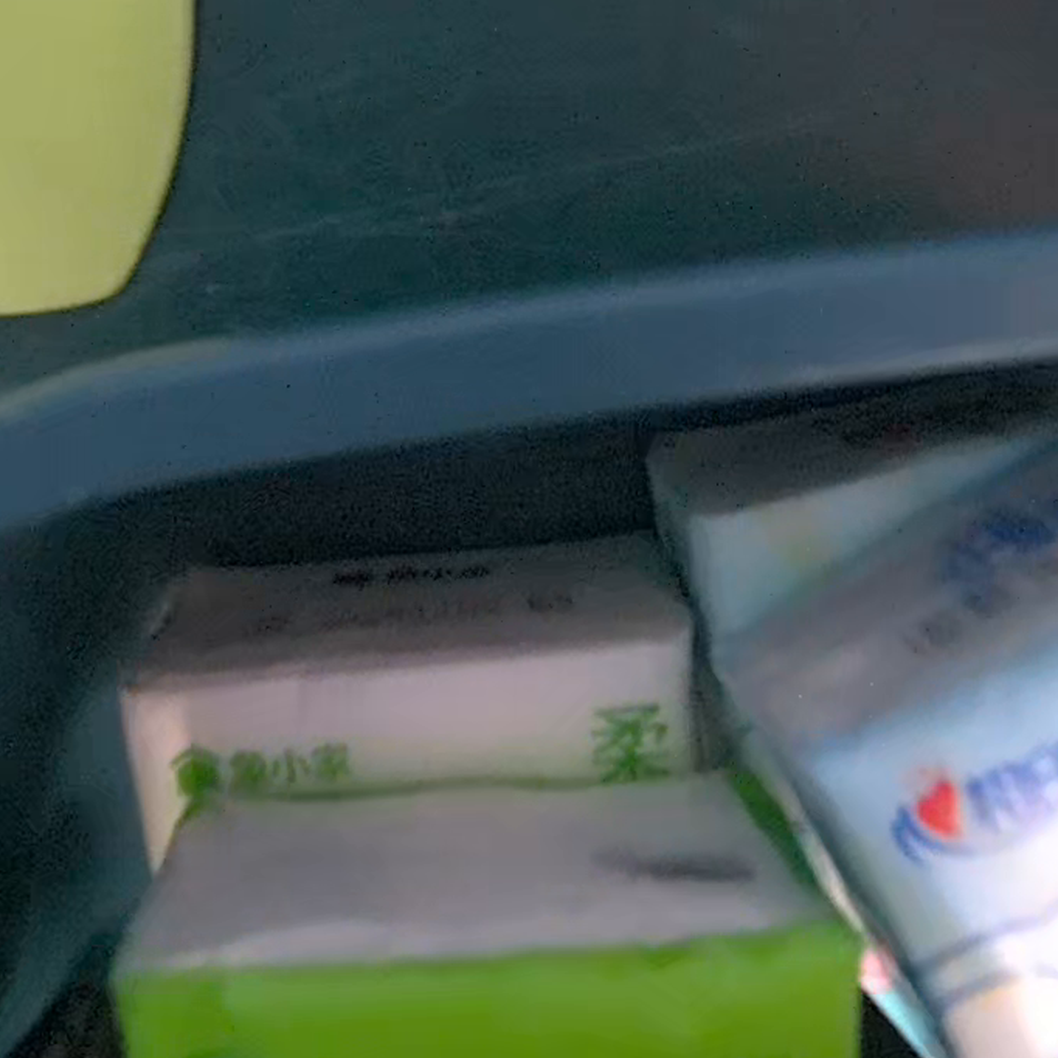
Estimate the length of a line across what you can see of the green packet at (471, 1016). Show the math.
Physical span ≈ 5.2 cm
Endpoints: (120, 1016), (857, 1016)
Apparent span = 857 − 120 = 737 px
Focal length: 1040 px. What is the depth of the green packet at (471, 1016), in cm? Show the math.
Distance from the camera = focal length × physical span / apparent span = 1040 × 5.2 / 737 = 7.3 cm
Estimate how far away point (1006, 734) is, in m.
0.07
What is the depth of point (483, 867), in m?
0.08
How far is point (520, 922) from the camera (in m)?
0.08
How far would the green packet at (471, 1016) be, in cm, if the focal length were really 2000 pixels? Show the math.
Distance from the camera = focal length × physical span / apparent span = 2000 × 5.2 / 737 = 14.1 cm
